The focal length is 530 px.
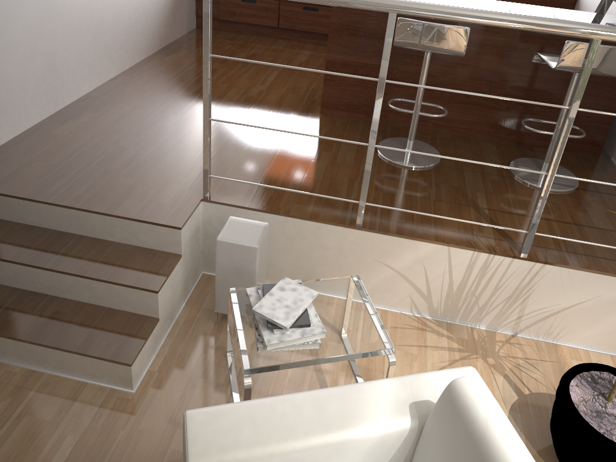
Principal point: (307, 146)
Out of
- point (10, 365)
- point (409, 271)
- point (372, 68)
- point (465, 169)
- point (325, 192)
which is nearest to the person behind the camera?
point (10, 365)

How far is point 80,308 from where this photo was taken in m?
2.27

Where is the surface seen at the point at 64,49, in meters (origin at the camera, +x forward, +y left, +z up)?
(3.27, 1.51, 0.60)

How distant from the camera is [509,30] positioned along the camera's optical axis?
3186 mm

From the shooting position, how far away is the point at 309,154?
308 centimetres

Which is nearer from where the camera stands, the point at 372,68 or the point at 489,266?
the point at 489,266

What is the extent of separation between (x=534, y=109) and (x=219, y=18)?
10.4ft

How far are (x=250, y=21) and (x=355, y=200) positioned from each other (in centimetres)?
305

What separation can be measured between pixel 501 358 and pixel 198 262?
1.52 meters

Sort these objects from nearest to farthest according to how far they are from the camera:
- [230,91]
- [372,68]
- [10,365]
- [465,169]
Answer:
[10,365], [465,169], [372,68], [230,91]

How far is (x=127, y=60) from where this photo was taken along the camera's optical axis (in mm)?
4074

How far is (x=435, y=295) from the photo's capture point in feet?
8.37

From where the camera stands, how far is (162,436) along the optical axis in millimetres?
1944

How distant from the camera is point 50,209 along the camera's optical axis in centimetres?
244

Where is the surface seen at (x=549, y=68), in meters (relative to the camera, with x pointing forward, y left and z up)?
(3.24, -1.48, 0.48)

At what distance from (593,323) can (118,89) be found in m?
3.18

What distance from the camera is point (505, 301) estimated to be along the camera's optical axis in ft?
8.17

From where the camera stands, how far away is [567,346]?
8.28 ft

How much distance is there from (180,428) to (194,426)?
28.1 inches

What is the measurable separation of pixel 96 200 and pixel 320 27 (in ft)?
10.4

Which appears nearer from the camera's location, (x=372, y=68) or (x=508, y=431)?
(x=508, y=431)

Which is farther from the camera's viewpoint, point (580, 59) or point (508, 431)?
point (580, 59)

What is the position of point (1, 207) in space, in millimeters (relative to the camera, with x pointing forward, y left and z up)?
(2492, 1450, -289)
